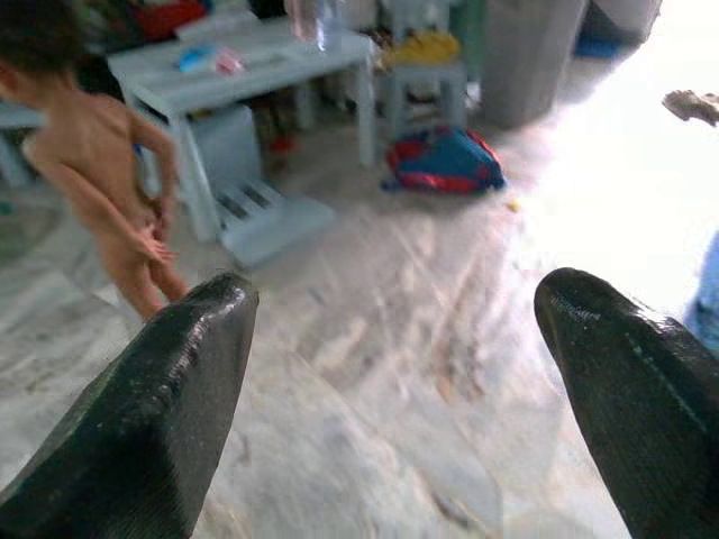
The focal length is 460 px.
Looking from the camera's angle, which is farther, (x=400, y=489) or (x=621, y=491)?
(x=400, y=489)

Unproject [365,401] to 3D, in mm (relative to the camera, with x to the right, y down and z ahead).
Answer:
(16, 302, 986)

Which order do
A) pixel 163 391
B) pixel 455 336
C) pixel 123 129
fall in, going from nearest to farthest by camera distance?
pixel 163 391 < pixel 123 129 < pixel 455 336

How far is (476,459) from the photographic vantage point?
0.891m

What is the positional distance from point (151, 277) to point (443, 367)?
68.2 centimetres

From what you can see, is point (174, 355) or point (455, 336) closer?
point (174, 355)

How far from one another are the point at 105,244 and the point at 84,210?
3.31 inches

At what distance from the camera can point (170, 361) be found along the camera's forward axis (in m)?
0.064

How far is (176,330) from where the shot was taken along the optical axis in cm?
7.0

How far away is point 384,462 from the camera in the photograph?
0.894m

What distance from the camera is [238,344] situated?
0.090 metres

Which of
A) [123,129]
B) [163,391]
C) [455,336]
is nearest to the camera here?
[163,391]

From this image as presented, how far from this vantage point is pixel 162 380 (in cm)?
6.1

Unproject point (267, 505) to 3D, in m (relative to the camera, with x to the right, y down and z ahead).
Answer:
(-0.166, 0.452, 0.842)

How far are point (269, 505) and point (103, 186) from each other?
25.61 inches

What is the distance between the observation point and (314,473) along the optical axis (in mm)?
881

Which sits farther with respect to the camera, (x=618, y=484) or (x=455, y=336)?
(x=455, y=336)

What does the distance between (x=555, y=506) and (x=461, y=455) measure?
0.184m

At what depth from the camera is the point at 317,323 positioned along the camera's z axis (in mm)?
1145

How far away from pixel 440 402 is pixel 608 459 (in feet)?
3.117

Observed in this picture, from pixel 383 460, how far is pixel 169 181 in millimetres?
710

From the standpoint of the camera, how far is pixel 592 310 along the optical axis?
81 mm

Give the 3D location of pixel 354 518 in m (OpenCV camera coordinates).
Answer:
(-0.006, 0.465, 0.824)
